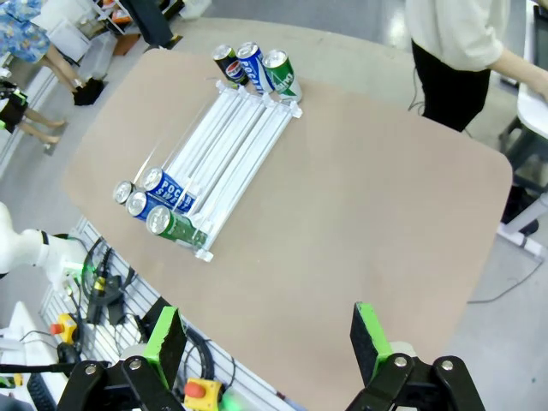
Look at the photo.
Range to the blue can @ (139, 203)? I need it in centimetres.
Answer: Roughly 54.0 centimetres from the viewpoint.
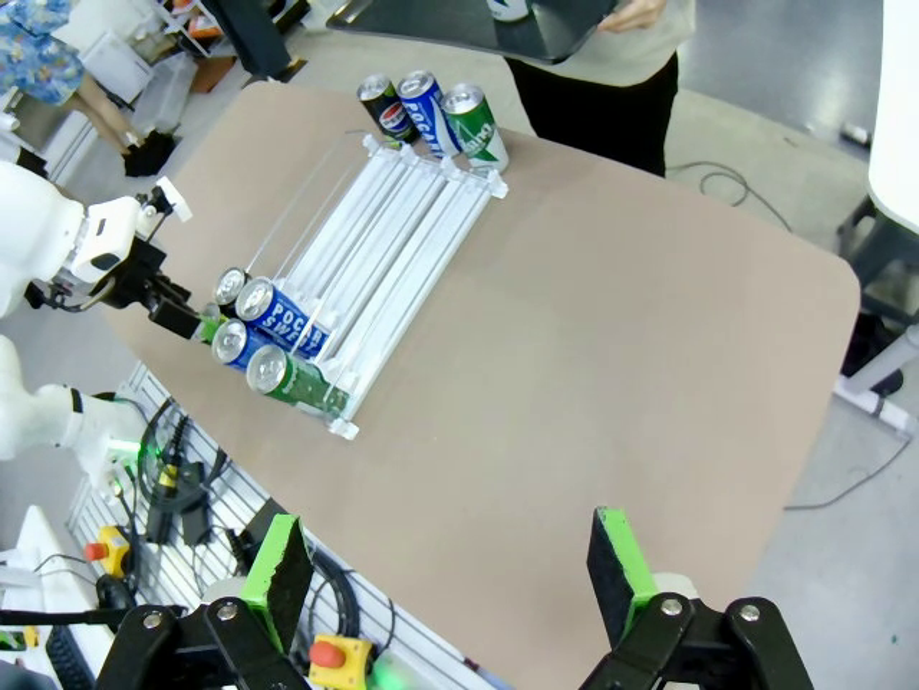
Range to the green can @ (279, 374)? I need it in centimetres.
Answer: Roughly 51.0 centimetres from the viewpoint.
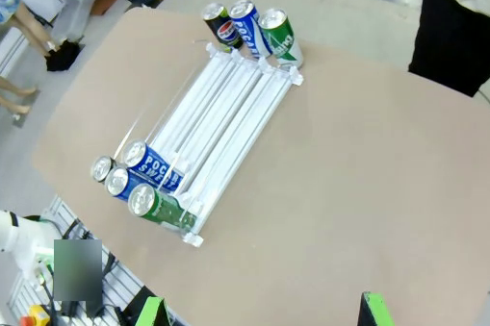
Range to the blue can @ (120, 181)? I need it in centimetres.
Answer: Roughly 54.1 centimetres from the viewpoint.
